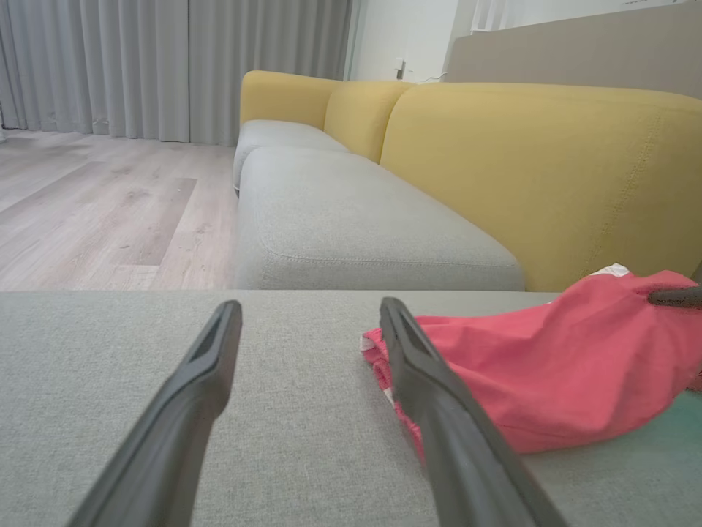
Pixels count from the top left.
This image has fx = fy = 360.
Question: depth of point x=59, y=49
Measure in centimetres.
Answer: Around 274.4 centimetres.

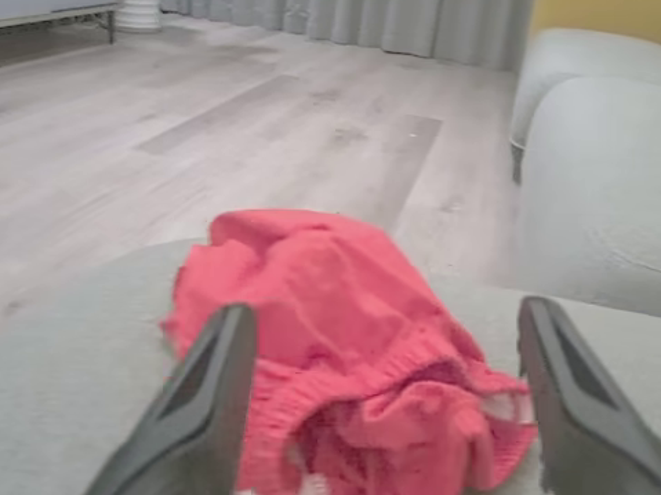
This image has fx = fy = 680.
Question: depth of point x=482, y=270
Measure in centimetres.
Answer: Around 134.7 centimetres.

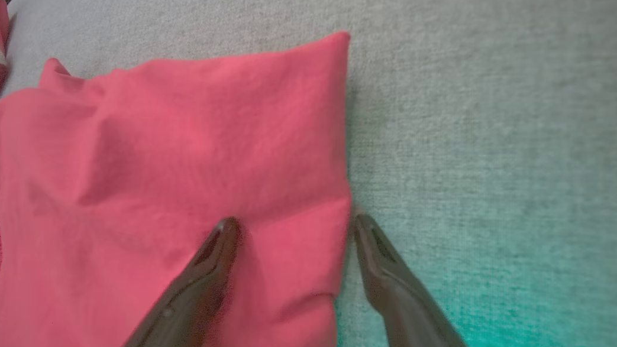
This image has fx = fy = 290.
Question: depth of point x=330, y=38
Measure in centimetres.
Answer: Around 9.4 centimetres.

